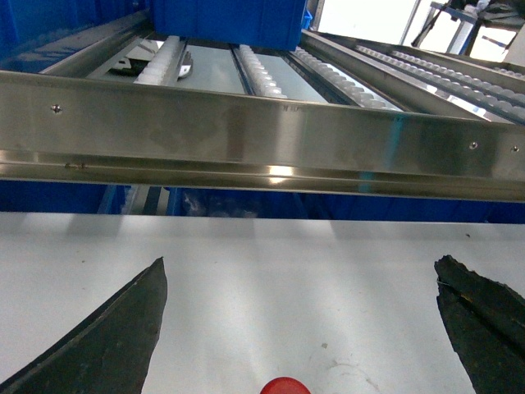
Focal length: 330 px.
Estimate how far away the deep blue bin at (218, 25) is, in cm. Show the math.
True size ≈ 32.0 cm
Edges: (155, 25), (301, 25)
Apparent size = 301 − 155 = 146 px
Depth = focal length × true size ÷ apparent size = 330 × 32.0 ÷ 146 = 72.3 cm
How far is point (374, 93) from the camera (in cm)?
60.6
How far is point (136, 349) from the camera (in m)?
0.083
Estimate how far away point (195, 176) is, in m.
0.337
